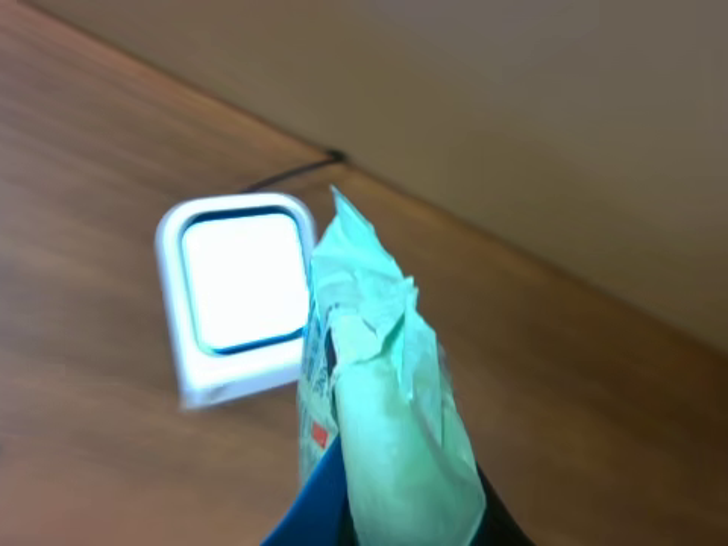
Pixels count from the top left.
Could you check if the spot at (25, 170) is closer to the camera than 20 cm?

No.

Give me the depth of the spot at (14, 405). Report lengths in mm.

301 mm.

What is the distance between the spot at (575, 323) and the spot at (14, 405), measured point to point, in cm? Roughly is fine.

47 cm.

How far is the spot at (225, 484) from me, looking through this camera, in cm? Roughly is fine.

33 cm.

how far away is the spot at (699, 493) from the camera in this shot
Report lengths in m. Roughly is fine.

0.51 m.

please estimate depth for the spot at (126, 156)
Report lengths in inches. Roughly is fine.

15 in.

